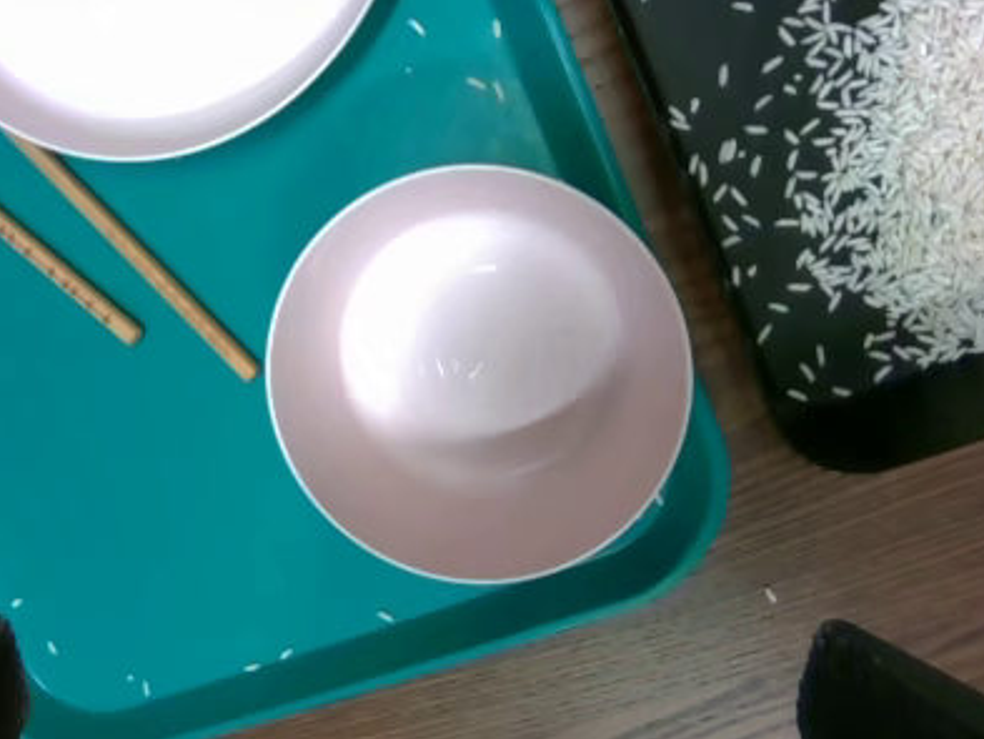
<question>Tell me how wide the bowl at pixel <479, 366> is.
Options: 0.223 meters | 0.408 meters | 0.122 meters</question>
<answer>0.122 meters</answer>
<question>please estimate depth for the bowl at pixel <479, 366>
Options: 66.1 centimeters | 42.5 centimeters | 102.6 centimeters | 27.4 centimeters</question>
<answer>27.4 centimeters</answer>
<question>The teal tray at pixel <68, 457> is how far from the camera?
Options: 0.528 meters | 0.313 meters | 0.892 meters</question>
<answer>0.313 meters</answer>
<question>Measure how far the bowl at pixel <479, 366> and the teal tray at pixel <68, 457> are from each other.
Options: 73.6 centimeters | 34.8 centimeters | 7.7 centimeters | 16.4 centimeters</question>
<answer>16.4 centimeters</answer>
